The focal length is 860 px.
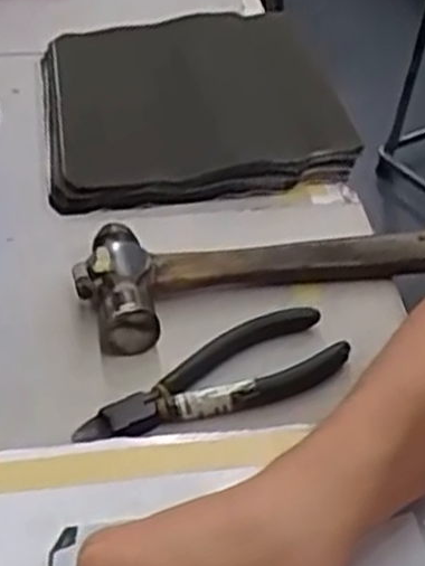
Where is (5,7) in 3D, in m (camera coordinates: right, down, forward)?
(-0.186, -0.245, 0.807)

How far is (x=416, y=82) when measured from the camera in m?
1.681

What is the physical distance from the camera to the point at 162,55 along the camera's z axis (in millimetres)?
769

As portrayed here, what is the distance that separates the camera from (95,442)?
1.316 ft

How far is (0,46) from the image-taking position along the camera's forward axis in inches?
28.59

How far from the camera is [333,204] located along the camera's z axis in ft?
1.852

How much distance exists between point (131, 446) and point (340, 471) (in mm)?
131

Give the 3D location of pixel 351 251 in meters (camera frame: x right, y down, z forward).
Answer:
(0.081, -0.018, 0.506)

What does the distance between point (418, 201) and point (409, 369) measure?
1.451 metres

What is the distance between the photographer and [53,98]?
659 millimetres

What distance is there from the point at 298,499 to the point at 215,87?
600mm

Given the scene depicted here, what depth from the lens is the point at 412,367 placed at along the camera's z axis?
1.180 feet

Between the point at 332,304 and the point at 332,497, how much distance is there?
0.215 m

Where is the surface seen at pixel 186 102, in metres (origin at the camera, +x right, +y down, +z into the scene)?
(-0.024, -0.165, 0.821)

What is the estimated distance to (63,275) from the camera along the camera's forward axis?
1.650ft

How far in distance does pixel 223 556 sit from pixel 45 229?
0.313 metres

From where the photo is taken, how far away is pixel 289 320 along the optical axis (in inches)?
18.47

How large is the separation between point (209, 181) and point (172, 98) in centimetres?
27.5
